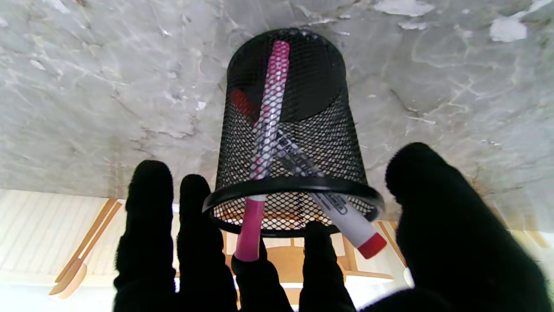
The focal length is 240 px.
In terms of depth, which comes first from the camera: the red cap @ (x=372, y=246) or pixel (x=182, y=50)?
=> The red cap @ (x=372, y=246)
Find the distance between the pink pen @ (x=271, y=117) and the camera.
=> 9.9 centimeters
what is distance between pixel (x=204, y=110) and pixel (x=287, y=116)
=> 10.8 centimeters
Depth comparison between pixel (x=196, y=110) and pixel (x=287, y=116): which is farther?
=> Pixel (x=196, y=110)
How far off is pixel (x=133, y=30) from the pink pen @ (x=271, y=117)?
=> 10.0 centimeters
